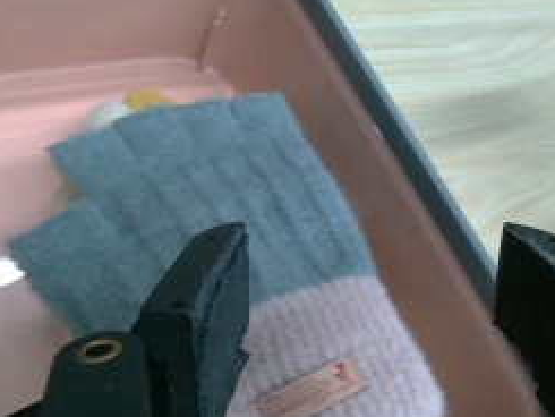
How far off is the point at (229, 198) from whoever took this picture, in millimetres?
176mm.

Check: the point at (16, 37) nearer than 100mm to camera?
Nope.

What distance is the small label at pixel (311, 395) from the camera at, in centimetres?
13.0cm.

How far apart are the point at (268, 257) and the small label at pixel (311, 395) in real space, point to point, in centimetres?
4.5cm.

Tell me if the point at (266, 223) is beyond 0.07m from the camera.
Yep.

